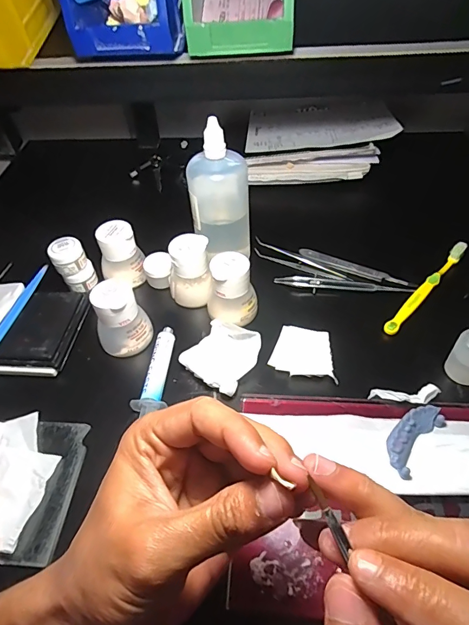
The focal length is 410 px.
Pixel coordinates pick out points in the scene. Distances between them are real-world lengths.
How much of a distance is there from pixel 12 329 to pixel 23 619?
0.277m

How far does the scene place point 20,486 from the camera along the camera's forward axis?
30.3cm

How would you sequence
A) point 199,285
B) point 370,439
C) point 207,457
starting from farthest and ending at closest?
point 199,285, point 370,439, point 207,457

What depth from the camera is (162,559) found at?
154 millimetres

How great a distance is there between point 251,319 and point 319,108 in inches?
16.93

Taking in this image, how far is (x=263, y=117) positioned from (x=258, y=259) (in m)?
0.311

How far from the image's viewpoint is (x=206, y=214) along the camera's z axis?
0.419 m

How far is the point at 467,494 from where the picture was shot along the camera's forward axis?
0.916ft

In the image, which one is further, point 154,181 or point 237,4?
point 154,181

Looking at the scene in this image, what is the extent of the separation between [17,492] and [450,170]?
62.9 cm

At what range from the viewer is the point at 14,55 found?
0.404 meters

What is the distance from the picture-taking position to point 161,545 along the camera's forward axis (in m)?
0.156

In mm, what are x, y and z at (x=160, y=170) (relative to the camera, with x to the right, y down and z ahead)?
(-109, -210, 601)

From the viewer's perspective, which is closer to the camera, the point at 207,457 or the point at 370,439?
the point at 207,457

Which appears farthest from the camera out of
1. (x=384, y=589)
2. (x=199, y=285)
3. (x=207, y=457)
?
(x=199, y=285)

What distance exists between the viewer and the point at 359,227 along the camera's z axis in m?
0.600

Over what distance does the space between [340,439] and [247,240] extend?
24.1 cm

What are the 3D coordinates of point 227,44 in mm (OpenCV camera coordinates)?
(-6, -256, 389)

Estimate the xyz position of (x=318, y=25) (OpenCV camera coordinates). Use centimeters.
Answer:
(11.3, -38.8, 55.2)

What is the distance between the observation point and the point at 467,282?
421mm

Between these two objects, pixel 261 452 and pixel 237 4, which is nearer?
pixel 261 452

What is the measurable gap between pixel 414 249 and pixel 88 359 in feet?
1.503

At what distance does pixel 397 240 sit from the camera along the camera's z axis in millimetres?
586
